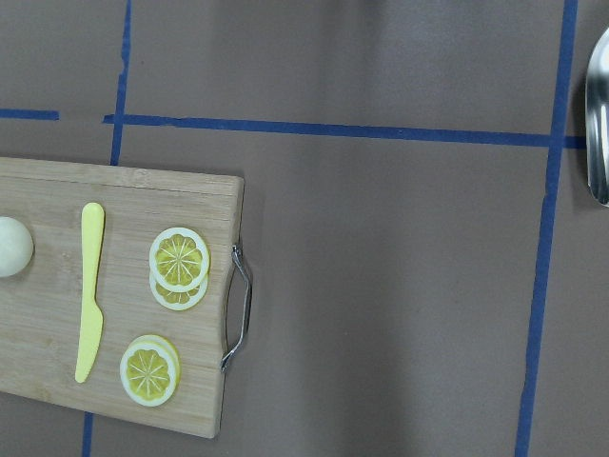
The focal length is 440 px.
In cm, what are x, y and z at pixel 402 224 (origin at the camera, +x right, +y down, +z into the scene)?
(8.3, -0.2, 38.1)

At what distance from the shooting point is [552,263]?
0.355 m

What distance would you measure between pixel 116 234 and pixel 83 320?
91 mm

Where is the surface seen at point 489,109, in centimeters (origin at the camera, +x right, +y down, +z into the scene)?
(15.3, -9.8, 36.6)

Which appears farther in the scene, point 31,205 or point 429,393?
point 31,205

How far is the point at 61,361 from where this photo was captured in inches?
17.12

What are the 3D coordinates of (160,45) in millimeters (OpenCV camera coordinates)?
(-143, -179, 433)

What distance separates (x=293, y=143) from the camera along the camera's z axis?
403 mm

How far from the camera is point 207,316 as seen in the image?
40.2cm

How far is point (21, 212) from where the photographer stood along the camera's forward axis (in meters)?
0.448

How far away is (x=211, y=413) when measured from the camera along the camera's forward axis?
0.401m

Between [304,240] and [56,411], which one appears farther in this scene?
[56,411]

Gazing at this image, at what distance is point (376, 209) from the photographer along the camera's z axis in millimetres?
386

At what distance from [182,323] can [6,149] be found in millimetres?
278

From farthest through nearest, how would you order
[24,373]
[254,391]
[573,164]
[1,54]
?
[1,54] → [24,373] → [254,391] → [573,164]

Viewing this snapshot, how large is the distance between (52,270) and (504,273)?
0.423 m

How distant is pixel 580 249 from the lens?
0.350m

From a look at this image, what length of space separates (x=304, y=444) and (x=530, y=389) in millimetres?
199

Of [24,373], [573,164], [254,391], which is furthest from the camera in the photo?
[24,373]

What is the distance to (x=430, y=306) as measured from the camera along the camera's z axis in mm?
375

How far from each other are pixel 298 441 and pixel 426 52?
0.362 metres

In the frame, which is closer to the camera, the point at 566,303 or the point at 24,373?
the point at 566,303

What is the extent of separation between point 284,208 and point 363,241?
78 mm
